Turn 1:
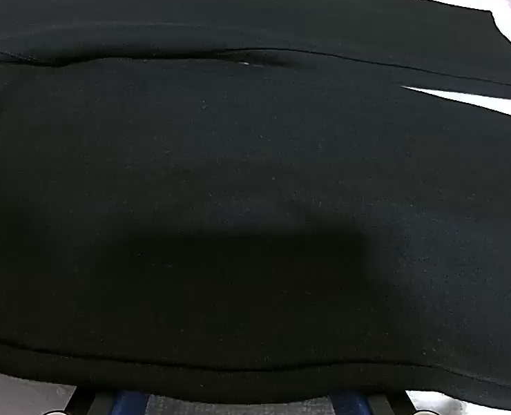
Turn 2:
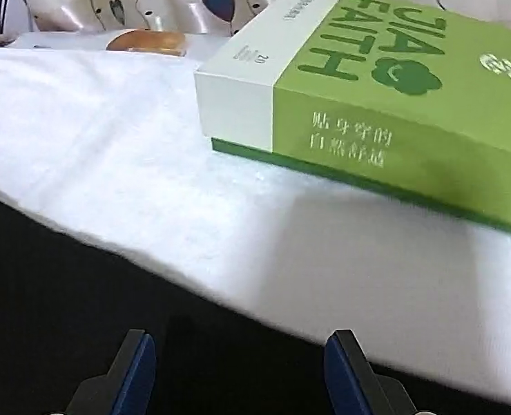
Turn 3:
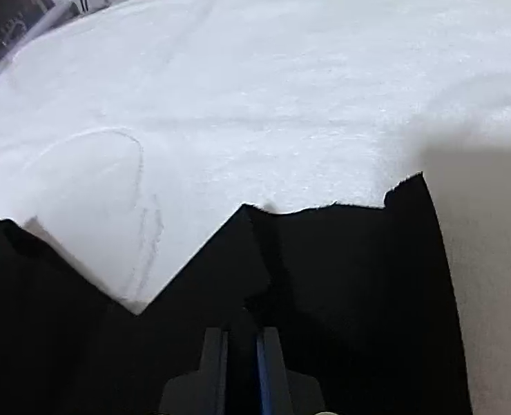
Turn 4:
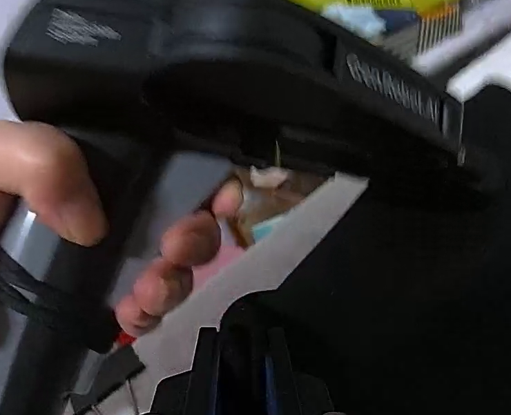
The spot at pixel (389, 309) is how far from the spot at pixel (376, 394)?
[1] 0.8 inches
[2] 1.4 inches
[2]

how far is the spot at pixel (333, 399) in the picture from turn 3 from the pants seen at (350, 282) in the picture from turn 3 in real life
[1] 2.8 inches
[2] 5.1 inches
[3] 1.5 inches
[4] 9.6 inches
[3]

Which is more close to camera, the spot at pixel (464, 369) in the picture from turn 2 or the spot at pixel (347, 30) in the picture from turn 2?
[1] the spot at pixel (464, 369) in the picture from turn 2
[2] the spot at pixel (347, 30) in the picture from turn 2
[1]

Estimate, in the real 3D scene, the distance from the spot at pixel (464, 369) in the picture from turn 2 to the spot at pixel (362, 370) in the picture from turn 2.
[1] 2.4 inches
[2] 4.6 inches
[1]

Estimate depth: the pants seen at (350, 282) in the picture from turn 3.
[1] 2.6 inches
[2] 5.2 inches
[2]

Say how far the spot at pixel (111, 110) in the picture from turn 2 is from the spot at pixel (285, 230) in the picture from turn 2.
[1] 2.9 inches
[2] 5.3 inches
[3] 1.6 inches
[2]

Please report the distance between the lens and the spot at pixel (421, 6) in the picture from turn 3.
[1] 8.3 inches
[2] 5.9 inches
[1]

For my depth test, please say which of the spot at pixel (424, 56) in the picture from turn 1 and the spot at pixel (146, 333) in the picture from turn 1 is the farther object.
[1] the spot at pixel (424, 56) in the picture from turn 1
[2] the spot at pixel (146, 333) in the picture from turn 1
[1]

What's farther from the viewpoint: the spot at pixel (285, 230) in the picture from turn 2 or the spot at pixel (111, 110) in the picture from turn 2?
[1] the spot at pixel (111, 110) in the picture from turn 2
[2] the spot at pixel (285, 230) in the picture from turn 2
[1]

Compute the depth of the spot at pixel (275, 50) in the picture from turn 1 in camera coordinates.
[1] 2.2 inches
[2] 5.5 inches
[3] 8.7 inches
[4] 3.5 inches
[3]

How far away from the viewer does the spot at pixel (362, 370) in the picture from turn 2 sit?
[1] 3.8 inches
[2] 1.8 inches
[1]

